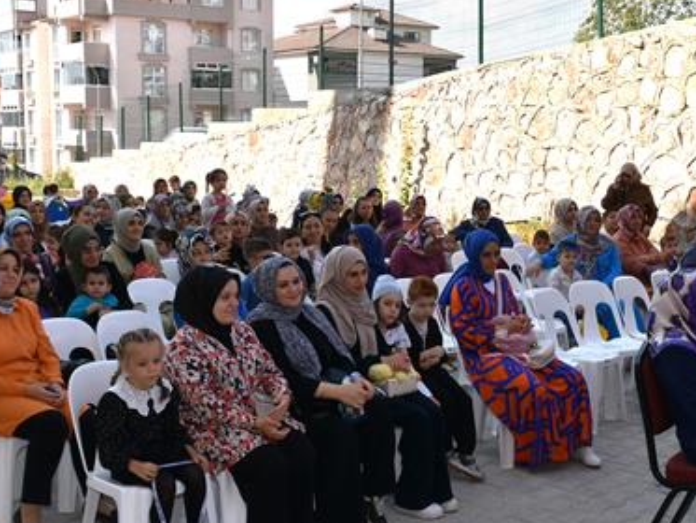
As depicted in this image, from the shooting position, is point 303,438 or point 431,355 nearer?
point 303,438

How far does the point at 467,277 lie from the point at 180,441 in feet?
6.87

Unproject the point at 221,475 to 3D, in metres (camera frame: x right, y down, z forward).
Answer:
(-0.51, 0.87, 3.97)

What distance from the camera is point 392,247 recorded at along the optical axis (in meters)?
8.64

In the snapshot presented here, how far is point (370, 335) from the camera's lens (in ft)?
16.1

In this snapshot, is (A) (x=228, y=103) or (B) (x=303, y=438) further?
(A) (x=228, y=103)

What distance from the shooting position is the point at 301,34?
177 feet

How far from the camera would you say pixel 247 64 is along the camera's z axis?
45826 mm

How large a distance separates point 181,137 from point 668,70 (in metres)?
15.4

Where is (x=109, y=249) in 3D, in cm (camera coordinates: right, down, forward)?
(-168, -9, 686)

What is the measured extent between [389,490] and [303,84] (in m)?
38.7

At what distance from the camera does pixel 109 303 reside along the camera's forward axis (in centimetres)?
594

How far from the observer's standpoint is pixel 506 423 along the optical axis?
5235 millimetres

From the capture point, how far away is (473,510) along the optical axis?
4.69 meters

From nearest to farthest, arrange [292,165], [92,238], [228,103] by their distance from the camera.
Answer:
[92,238] → [292,165] → [228,103]

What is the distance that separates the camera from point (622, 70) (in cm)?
1082

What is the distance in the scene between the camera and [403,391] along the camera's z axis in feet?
15.5

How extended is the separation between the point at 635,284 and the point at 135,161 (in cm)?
2057

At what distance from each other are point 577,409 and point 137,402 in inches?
101

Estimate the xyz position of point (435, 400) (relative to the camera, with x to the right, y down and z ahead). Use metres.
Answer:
(0.46, 0.72, 5.01)

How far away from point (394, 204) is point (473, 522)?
15.5ft

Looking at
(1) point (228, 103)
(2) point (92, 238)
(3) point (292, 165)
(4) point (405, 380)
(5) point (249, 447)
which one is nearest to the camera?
(5) point (249, 447)

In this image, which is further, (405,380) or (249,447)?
(405,380)
